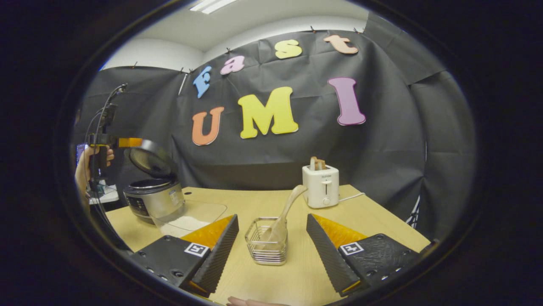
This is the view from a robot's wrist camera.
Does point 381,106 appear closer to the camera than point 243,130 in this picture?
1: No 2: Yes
2: Yes
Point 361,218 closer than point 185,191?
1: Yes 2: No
1: Yes
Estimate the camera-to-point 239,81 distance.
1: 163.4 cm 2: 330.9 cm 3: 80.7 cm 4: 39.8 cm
3: 80.7 cm
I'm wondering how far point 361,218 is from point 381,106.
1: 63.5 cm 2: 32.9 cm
1: 63.5 cm
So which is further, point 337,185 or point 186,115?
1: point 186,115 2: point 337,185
1: point 186,115
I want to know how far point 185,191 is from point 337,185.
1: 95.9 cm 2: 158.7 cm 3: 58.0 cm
1: 95.9 cm
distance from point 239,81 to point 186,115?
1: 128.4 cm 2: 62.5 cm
2: 62.5 cm
